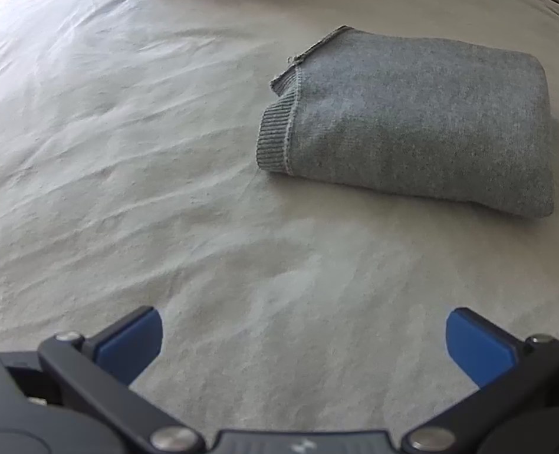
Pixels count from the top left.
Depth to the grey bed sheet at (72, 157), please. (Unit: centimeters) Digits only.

36.3

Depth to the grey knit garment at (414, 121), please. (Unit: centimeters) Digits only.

25.2

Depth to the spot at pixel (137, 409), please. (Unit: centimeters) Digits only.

7.1

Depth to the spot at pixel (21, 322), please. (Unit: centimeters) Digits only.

25.3

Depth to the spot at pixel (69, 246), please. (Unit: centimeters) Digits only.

29.2

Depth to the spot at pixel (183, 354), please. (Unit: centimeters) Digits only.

22.9

